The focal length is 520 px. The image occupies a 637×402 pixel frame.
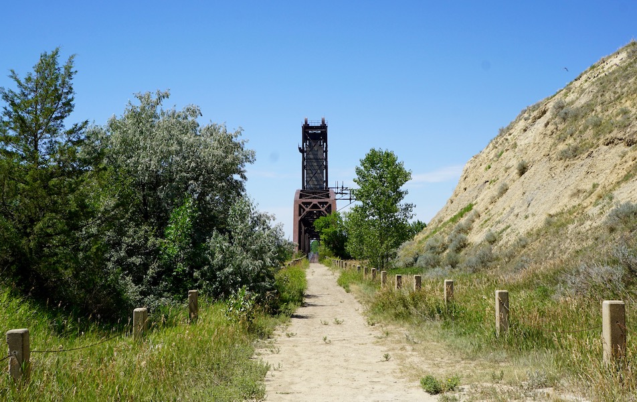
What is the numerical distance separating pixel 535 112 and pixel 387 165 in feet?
54.0

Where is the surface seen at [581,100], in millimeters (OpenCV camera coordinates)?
(15459, -5873, 30422)

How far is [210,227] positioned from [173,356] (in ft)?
31.8

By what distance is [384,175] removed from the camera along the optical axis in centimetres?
2683

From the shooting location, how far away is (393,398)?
634 cm

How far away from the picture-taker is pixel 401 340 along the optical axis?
34.7 feet

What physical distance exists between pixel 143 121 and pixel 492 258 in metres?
15.9

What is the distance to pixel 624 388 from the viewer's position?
213 inches

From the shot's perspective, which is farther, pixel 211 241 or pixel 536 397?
pixel 211 241

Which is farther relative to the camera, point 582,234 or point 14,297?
point 582,234

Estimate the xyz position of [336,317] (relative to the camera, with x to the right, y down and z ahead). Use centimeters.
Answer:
(54, 339, 1513)

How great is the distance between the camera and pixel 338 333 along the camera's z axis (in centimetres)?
1207

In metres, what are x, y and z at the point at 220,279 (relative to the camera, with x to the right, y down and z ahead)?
(-2.76, 2.21, 14.57)

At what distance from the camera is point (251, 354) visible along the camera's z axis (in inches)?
366

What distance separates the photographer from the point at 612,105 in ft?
85.7

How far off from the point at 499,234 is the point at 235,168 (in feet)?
49.5

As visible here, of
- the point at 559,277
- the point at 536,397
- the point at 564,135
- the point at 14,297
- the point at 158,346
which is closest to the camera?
the point at 536,397

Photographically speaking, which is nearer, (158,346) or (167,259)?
(158,346)

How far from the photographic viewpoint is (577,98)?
31.4 meters

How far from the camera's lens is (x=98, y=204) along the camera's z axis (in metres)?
13.7

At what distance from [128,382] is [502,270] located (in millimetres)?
17814

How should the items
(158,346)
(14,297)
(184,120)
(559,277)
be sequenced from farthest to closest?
(184,120), (559,277), (14,297), (158,346)

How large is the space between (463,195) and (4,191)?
33870mm
